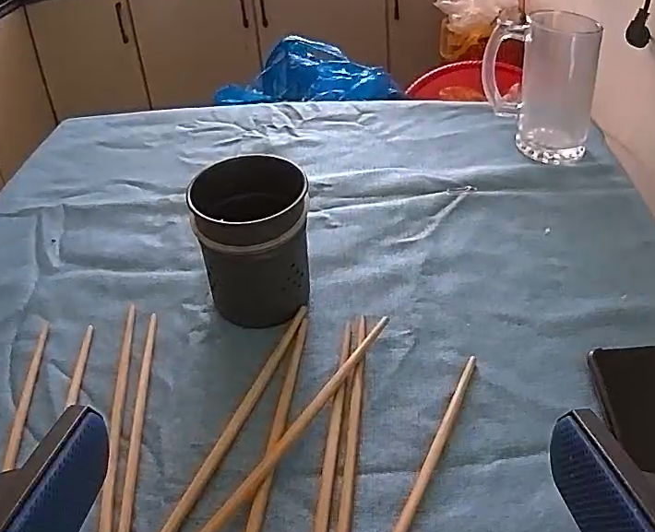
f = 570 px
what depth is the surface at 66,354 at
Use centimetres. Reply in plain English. From the lens, the surface at 66,354 is about 39.5 centimeters away.
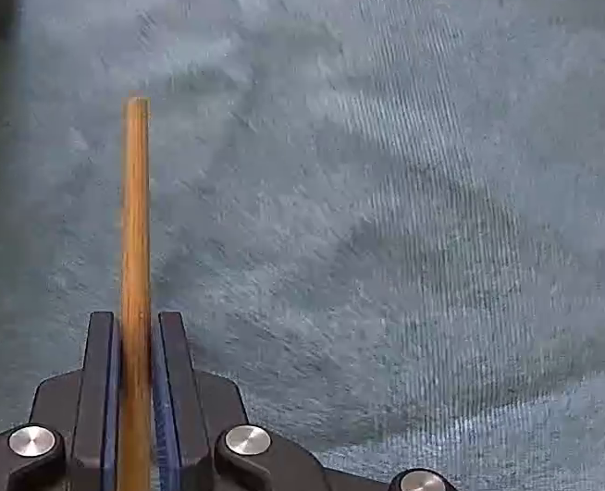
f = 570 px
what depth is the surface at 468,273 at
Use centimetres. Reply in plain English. From the lens, the surface at 468,273 is about 14.1 centimeters away.
